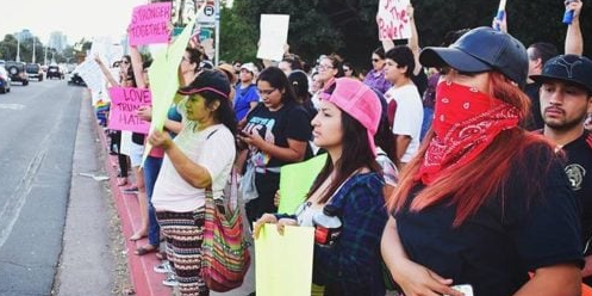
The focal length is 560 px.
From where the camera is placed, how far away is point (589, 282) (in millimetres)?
2626

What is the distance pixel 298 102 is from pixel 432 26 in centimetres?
1471

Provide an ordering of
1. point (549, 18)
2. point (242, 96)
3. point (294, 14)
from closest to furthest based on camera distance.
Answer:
1. point (242, 96)
2. point (549, 18)
3. point (294, 14)

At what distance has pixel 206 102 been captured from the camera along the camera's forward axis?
3.43 m

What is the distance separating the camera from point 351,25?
20.9 m

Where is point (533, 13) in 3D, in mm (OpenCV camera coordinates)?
(6649, -3789, 16312)

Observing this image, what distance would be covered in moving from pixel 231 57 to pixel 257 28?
32.3 feet

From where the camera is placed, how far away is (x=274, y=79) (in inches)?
172

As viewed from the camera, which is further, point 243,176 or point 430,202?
point 243,176

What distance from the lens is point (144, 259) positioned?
17.1 feet

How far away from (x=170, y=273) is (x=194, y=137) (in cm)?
171

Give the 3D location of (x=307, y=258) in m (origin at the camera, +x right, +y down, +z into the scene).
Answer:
(0.04, 0.40, 2.08)

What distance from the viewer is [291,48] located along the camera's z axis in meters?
20.8

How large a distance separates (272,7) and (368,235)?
1854 cm

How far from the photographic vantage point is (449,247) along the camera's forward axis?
5.13 ft

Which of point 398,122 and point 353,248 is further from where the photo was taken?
point 398,122

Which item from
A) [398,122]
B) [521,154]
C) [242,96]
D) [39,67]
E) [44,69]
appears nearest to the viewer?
[521,154]

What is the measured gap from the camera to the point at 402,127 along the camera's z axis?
474 centimetres

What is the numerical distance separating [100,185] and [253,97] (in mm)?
3668

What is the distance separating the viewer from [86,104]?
27128 mm

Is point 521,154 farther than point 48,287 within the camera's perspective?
No

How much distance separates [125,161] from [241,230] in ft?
20.4

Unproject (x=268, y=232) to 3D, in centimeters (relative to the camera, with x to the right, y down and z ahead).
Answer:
(-11, 33, 223)
